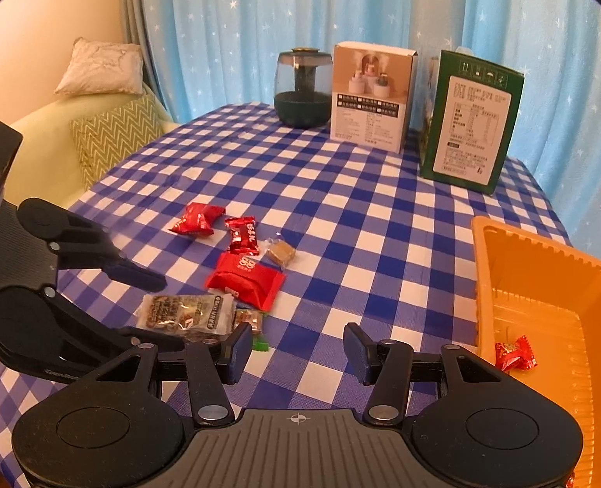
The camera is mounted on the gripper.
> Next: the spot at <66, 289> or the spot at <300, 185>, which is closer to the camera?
the spot at <66, 289>
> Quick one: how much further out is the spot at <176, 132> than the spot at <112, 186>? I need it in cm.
15.8 centimeters
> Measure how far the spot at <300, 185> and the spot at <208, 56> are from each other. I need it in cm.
96.5 centimeters
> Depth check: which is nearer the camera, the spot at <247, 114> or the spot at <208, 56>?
the spot at <247, 114>
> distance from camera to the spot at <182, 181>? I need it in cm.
40.0 centimeters
